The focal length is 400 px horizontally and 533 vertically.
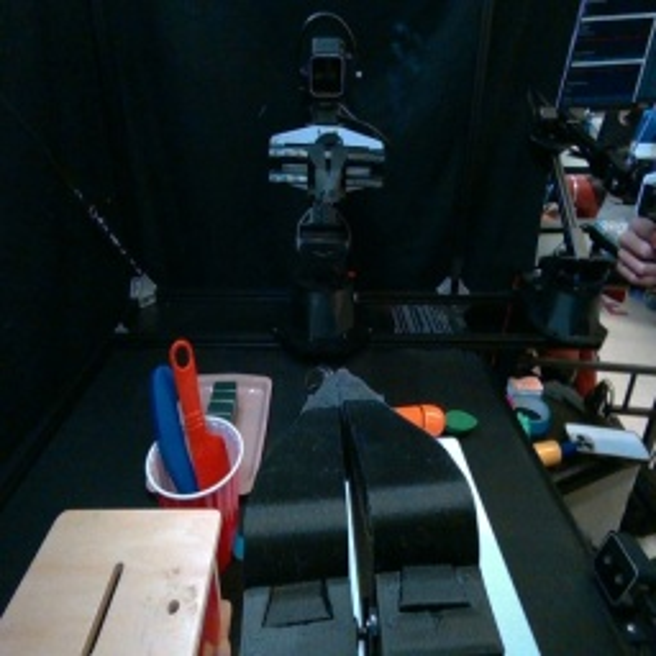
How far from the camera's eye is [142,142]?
0.85 metres

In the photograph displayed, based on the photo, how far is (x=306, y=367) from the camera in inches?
29.31

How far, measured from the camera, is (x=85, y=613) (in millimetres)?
285

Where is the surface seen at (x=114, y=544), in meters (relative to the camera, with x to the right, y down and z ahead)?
(-0.178, 0.131, 0.325)

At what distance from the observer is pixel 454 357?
77.9 centimetres

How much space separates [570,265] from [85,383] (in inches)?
37.16

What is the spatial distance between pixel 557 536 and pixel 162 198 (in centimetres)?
89.1

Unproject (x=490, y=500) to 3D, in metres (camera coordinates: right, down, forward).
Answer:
(0.219, 0.168, 0.530)

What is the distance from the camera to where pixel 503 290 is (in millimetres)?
1002

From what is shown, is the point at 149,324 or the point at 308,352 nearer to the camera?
the point at 308,352

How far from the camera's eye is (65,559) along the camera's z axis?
1.033 feet

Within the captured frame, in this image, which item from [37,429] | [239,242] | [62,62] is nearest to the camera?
[37,429]

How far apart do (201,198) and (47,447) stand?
1.640 feet

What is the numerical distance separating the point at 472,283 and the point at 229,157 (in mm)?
630

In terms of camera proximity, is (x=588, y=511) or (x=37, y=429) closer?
(x=37, y=429)

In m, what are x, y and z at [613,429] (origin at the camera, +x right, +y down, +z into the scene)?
(0.663, 0.164, 0.909)

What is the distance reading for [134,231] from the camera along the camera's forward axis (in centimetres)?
88.3

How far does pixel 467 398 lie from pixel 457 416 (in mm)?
66

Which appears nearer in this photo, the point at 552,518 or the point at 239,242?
the point at 552,518

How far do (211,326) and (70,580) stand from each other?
0.57m

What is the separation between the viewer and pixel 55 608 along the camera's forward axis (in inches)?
11.32

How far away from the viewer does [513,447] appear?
604mm

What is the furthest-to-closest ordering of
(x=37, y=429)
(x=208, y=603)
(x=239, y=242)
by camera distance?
(x=239, y=242) > (x=37, y=429) > (x=208, y=603)
